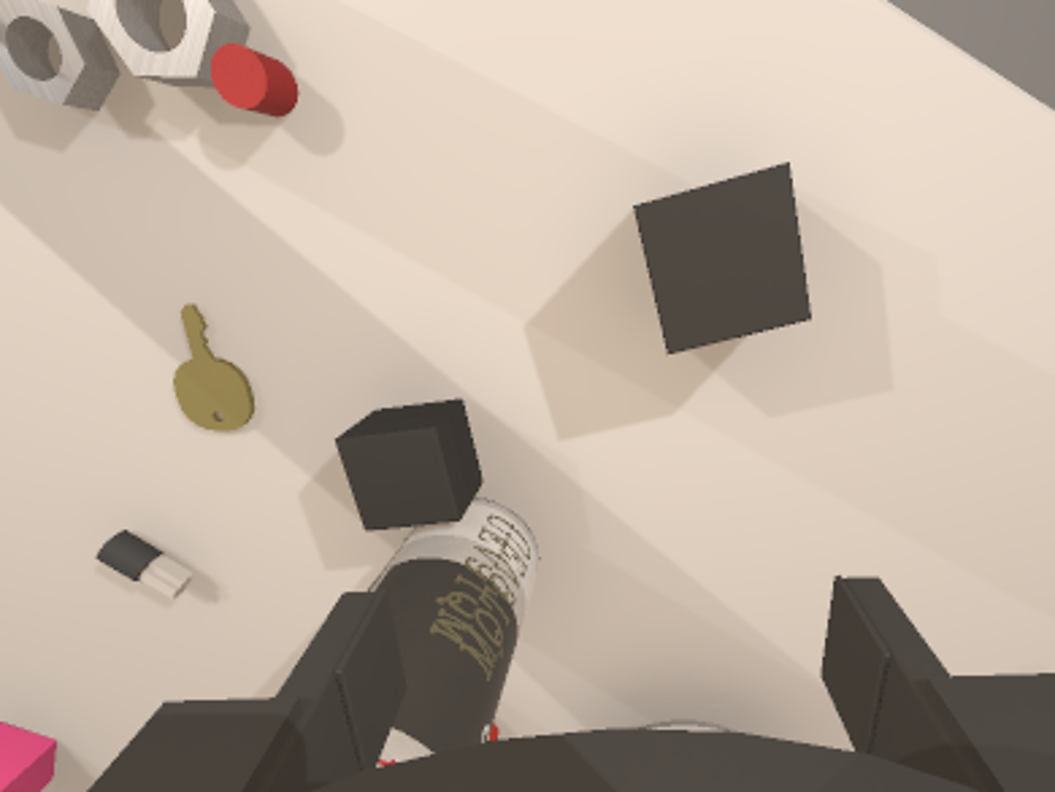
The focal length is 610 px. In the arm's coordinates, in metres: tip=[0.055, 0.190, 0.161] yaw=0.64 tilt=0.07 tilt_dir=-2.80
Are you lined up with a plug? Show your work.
Plug: pixel (144, 563)
Spot straight below the gripper: (630, 404)
Gap right in the image ≈ -0.198 m
Gap up in the image ≈ -0.063 m
Image right, in the arm's axes = (cos(yaw), sin(yaw)) = (cos(0.64), sin(0.64)) = (0.802, 0.597)
Image up, in the arm's axes = (-sin(yaw), cos(yaw)) = (-0.597, 0.802)
Move = gap right × image right + gap up × image up = -0.198 × (0.802, 0.597) + (-0.063) × (-0.597, 0.802) = (-0.121, -0.169) m
New position = tip + move = (0.055, 0.190) + (-0.121, -0.169) = (-0.066, 0.021) m
Length of the move = √((-0.121)² + (-0.169)²) = 0.208 m
Lined up (within 0.02 m)? 0.208 ≥ 0.02, so no
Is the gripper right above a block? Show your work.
Block: pixel (726, 258)
Spot straight below the gripper: (630, 404)
Gap right in the image ≈ 0.028 m
Gap up in the image ≈ 0.055 m
Image right, in the arm's axes = (cos(yaw), sin(yaw)) = (cos(0.64), sin(0.64)) = (0.802, 0.597)
Image up, in the arm's axes = (-sin(yaw), cos(yaw)) = (-0.597, 0.802)
Move = gap right × image right + gap up × image up = 0.028 × (0.802, 0.597) + 0.055 × (-0.597, 0.802) = (-0.010, 0.061) m
New position = tip + move = (0.055, 0.190) + (-0.010, 0.061) = (0.045, 0.251) m
Length of the move = √((-0.010)² + 0.061²) = 0.062 m
Lined up (within 0.02 m)? 0.062 ≥ 0.02, so no
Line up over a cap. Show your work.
Cap: pixel (252, 79)
Spot straight below the gripper: (630, 404)
Gap right in the image ≈ -0.108 m
Gap up in the image ≈ 0.104 m
Image right, in the arm's axes = (cos(yaw), sin(yaw)) = (cos(0.64), sin(0.64)) = (0.802, 0.597)
Image up, in the arm's axes = (-sin(yaw), cos(yaw)) = (-0.597, 0.802)
Move = gap right × image right + gap up × image up = -0.108 × (0.802, 0.597) + 0.104 × (-0.597, 0.802) = (-0.149, 0.019) m
New position = tip + move = (0.055, 0.190) + (-0.149, 0.019) = (-0.094, 0.209) m
Length of the move = √((-0.149)² + 0.019²) = 0.150 m
Lined up before moving (within 0.02 m)? 0.150 ≥ 0.02, so no
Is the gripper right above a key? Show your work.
Key: pixel (209, 382)
Spot straight below the gripper: (630, 404)
Gap right in the image ≈ -0.157 m
Gap up in the image ≈ 0.011 m
Image right, in the arm's axes = (cos(yaw), sin(yaw)) = (cos(0.64), sin(0.64)) = (0.802, 0.597)
Image up, in the arm's axes = (-sin(yaw), cos(yaw)) = (-0.597, 0.802)
Move = gap right × image right + gap up × image up = -0.157 × (0.802, 0.597) + 0.011 × (-0.597, 0.802) = (-0.132, -0.085) m
New position = tip + move = (0.055, 0.190) + (-0.132, -0.085) = (-0.077, 0.105) m
Length of the move = √((-0.132)² + (-0.085)²) = 0.157 m
Lined up (within 0.02 m)? 0.157 ≥ 0.02, so no
